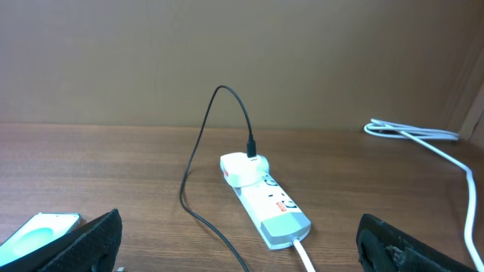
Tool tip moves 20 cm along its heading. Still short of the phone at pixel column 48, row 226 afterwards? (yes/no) no
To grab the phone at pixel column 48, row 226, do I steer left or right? left
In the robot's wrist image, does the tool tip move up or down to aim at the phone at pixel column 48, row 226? down
